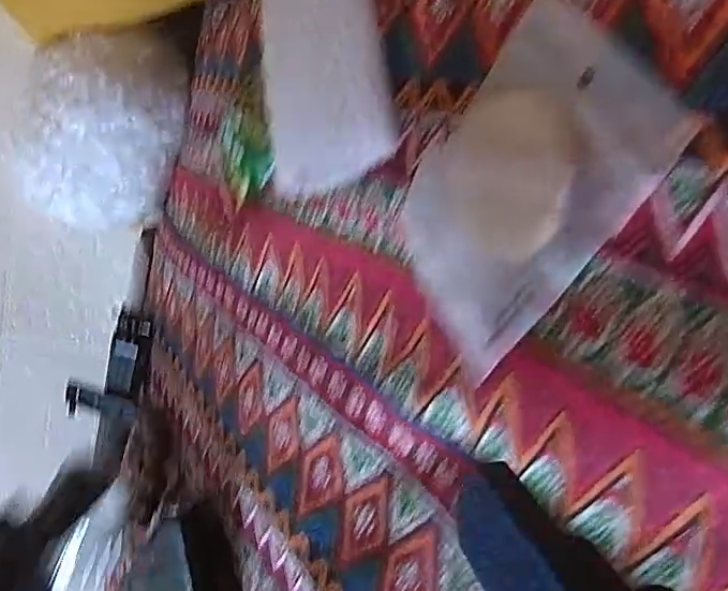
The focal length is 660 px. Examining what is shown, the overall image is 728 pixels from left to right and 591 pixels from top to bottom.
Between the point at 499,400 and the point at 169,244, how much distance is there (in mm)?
394

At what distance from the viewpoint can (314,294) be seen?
1.084ft

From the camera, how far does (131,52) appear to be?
0.52m

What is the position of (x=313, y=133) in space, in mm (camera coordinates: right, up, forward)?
(-21, 72, 289)

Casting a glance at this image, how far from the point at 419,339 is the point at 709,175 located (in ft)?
0.43

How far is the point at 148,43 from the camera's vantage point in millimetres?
529

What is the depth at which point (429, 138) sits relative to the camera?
254mm

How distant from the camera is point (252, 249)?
395 mm

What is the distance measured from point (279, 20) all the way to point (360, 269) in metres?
0.13

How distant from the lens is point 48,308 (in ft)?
2.16

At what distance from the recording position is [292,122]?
0.30m

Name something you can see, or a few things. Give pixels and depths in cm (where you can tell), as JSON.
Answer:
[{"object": "white foam sleeve", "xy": [326, 65], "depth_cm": 28.4}, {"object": "clear packet", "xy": [536, 174]}]

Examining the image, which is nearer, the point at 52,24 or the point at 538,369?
the point at 538,369

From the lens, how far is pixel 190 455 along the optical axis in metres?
0.46

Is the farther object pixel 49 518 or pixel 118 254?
pixel 118 254

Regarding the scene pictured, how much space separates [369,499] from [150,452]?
0.30 meters

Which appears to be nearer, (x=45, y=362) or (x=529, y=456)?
(x=529, y=456)

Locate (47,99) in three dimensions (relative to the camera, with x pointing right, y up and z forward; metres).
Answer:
(-0.267, 0.172, 0.503)
